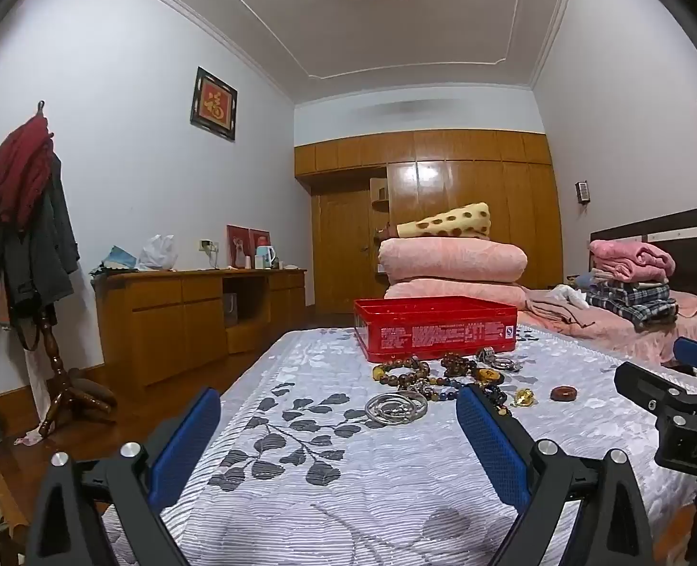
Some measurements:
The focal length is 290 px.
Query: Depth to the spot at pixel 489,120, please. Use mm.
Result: 3230 millimetres.
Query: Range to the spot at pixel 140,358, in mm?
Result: 1226 millimetres.
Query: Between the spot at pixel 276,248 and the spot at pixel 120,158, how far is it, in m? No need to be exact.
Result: 2.23 metres.
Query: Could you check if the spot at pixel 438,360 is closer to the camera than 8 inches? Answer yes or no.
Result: No.
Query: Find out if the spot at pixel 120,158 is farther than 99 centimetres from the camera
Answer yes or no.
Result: Yes.
